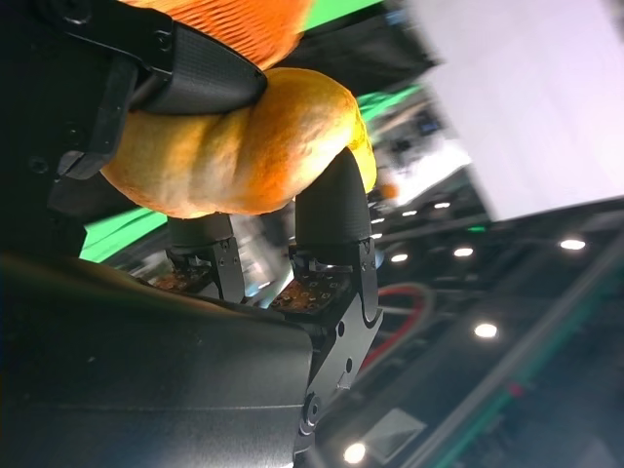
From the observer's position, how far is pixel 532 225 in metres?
5.106

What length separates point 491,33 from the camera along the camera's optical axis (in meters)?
2.255

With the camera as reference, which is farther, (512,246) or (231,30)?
(512,246)

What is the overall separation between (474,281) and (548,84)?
120.12 inches

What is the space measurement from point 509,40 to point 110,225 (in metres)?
2.391

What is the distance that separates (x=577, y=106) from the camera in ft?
6.816

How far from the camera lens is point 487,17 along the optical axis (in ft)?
7.346

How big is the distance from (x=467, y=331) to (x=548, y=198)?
1.942m

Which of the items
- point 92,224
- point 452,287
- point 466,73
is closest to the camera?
point 92,224

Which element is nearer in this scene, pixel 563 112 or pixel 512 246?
pixel 563 112

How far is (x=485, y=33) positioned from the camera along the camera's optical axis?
7.492ft

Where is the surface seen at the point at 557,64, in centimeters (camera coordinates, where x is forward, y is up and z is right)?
(206.8, 93.2, 133.1)

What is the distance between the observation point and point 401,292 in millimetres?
5703

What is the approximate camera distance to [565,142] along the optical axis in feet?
7.237

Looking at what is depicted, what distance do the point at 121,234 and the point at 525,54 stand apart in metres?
2.354

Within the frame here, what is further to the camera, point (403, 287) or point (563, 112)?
point (403, 287)

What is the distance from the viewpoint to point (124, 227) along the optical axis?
2.691 feet

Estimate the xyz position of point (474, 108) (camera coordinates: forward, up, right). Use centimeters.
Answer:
(255.0, 84.5, 107.0)

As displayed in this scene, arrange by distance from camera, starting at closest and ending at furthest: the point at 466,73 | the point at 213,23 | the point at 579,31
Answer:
the point at 213,23, the point at 579,31, the point at 466,73

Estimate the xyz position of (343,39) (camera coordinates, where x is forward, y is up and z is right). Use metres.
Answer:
(0.980, 0.505, 0.071)

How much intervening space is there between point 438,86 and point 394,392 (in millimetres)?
2824

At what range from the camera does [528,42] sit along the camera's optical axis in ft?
6.972

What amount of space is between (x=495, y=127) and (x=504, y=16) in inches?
25.62
